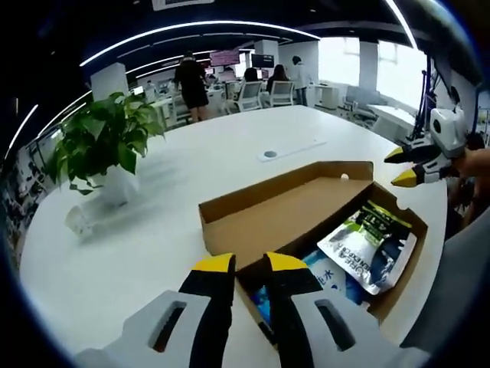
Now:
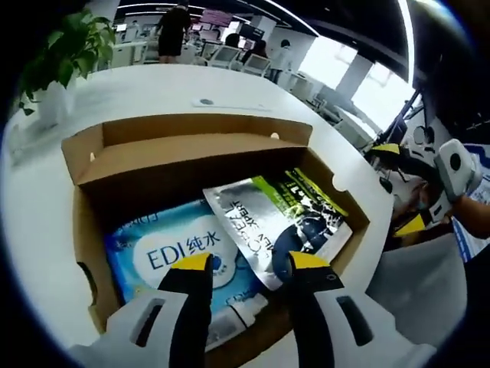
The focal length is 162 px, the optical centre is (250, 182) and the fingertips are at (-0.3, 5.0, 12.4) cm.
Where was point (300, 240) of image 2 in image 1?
[385, 257]
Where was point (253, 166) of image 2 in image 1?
[343, 214]
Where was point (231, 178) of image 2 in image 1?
[331, 227]
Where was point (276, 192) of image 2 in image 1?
[361, 227]
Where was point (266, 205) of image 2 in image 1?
[358, 240]
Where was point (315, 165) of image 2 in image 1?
[382, 194]
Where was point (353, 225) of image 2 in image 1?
[417, 233]
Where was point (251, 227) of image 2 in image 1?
[354, 259]
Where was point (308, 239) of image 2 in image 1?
[389, 255]
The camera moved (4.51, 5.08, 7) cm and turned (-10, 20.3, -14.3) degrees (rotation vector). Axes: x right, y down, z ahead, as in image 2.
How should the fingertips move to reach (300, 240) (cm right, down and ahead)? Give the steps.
Match in image 1: (385, 257)
Lens distortion: too large to triangulate
Depth ≈ 15.1 cm
Right of the camera ≈ 5.0 cm
Down from the camera ≈ 5.8 cm
Offset = (right, down, depth) - fingertips = (5.0, 5.8, 15.1) - (-0.3, 5.0, 12.4) = (5.3, 0.8, 2.7) cm
Would the fingertips close on that exact spot? no
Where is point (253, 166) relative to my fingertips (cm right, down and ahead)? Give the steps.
Match in image 1: (343, 214)
Lens distortion: too large to triangulate
Depth ≈ 19.3 cm
Right of the camera = (x - centre x) × depth / focal length = (253 - 250) × 19.3 / 162 = 0.4 cm
Down from the camera = (y - centre y) × depth / focal length = (166 - 182) × 19.3 / 162 = -1.9 cm
Offset = (right, down, depth) - fingertips = (0.4, -1.9, 19.3) - (-0.3, 5.0, 12.4) = (0.7, -6.9, 6.9) cm
Would the fingertips close on that exact spot? no
